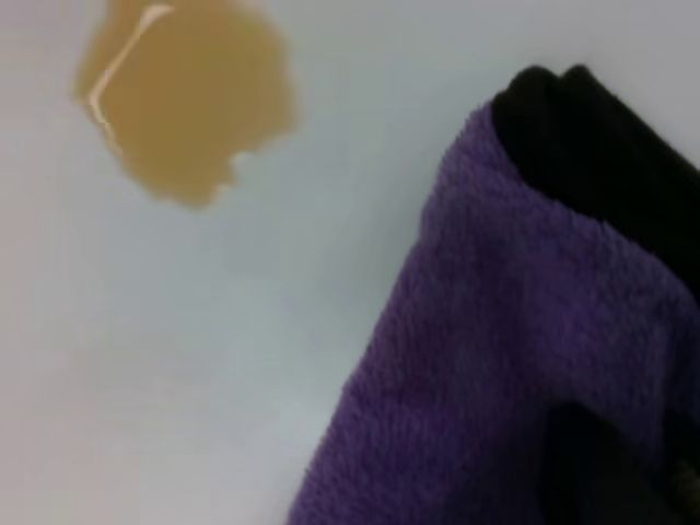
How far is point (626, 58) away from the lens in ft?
0.46

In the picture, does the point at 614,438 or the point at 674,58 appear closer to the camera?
the point at 614,438

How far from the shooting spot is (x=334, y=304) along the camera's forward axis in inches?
5.47

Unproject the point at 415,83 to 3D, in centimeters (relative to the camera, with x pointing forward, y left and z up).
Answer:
(14.1, -1.5, 3.9)

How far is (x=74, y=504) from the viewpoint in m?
0.14

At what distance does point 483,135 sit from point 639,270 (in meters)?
0.04

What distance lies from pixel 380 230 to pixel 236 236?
0.099 feet

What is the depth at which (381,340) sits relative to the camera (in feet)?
0.44

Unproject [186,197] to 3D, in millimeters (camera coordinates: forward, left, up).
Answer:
(142, 33, 15)

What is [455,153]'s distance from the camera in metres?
0.14

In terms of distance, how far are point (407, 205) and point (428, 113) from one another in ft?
0.07

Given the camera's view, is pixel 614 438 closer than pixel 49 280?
Yes

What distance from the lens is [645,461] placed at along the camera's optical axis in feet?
0.38

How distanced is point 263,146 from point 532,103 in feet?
0.18

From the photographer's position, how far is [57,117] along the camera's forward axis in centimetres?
14.4

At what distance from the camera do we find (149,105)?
143 millimetres

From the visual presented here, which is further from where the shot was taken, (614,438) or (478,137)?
(478,137)

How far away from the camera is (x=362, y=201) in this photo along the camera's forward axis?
140 mm

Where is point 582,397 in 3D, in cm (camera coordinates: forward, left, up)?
(11.8, -4.2, -2.3)

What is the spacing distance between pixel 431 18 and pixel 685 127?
0.186 ft
